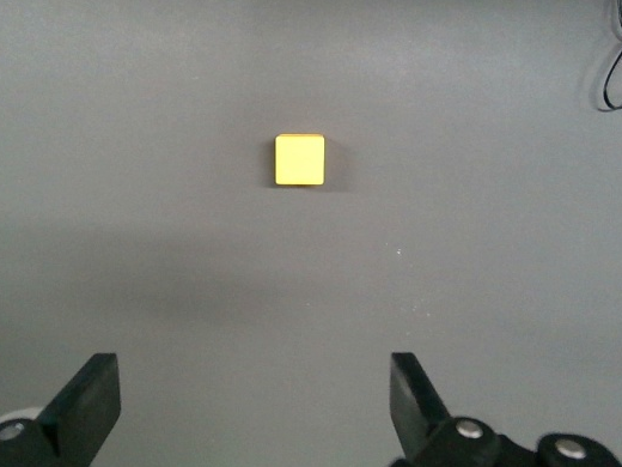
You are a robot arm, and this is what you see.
The yellow block is approximately 2.0 inches in width.
